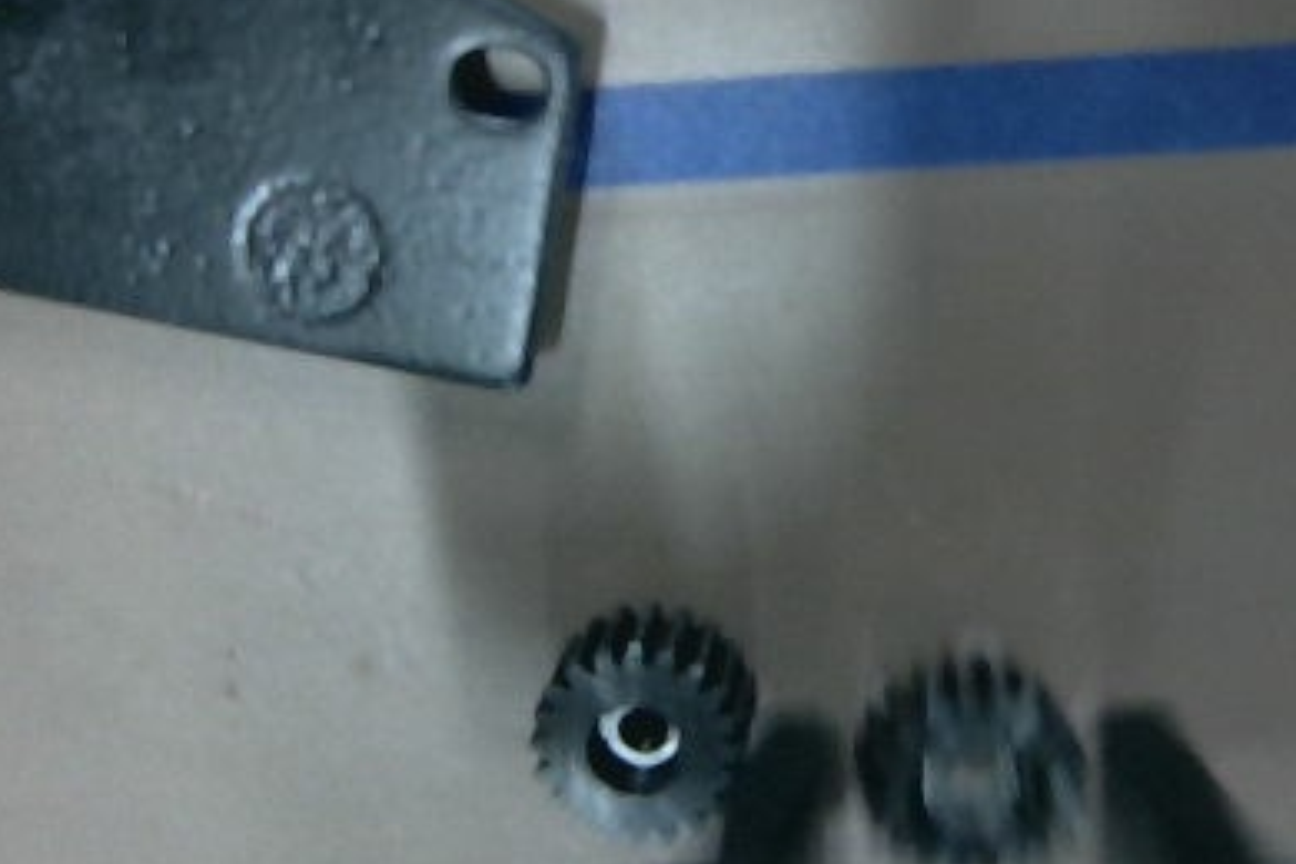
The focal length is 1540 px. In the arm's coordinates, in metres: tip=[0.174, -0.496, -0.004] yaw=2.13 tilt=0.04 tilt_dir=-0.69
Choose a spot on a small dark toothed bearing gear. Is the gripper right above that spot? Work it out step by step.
Small dark toothed bearing gear: pixel (649, 702)
Spot straight below the gripper: (959, 797)
Error right in the image ≈ -0.031 m
Error up in the image ≈ 0.012 m
Image right, in the arm's axes = (cos(yaw), sin(yaw)) = (cos(2.13), sin(2.13)) = (-0.531, 0.848)
Image up, in the arm's axes = (-sin(yaw), cos(yaw)) = (-0.848, -0.531)
Move = error right · image right + error up · image up = -0.031 · (-0.531, 0.848) + 0.012 · (-0.848, -0.531) = (0.006, -0.033) m
New position = tip + move = (0.174, -0.496) + (0.006, -0.033) = (0.180, -0.529) m
Length of the move = √(0.006² + (-0.033)²) = 0.034 m
Lined up (within 0.02 m)? 0.034 ≥ 0.02, so no
